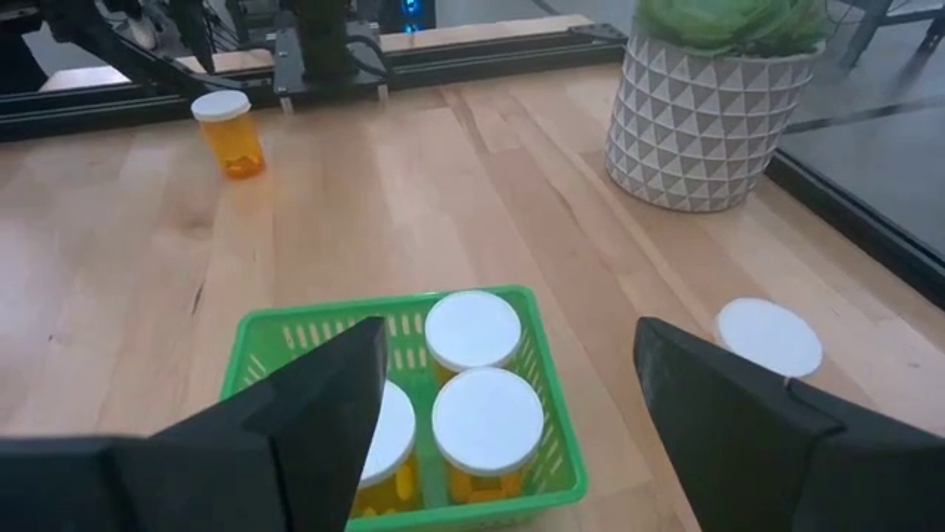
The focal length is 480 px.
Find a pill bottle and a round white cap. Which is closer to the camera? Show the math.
Pill bottle: pixel (222, 108), depth: about 39.5 cm
Round white cap: pixel (762, 331), depth: about 22.2 cm
Comparison: 22.2 < 39.5
Answer: round white cap
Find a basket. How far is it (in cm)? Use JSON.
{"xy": [281, 331], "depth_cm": 25.0}
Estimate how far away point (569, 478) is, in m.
0.186
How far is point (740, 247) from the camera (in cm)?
36.1
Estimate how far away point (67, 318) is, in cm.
31.7
